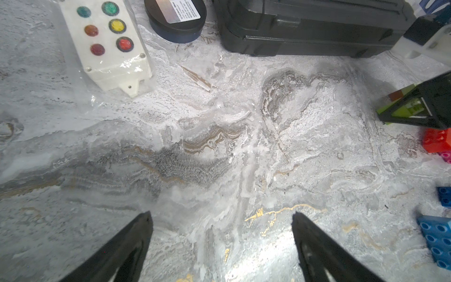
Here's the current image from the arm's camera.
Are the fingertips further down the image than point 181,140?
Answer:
Yes.
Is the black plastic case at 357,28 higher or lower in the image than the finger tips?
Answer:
Higher.
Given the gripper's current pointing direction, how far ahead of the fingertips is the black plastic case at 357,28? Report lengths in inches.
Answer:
~8.5 in.
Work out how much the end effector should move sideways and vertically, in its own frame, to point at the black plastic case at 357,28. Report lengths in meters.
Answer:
Right 0.206 m; up 0.112 m.
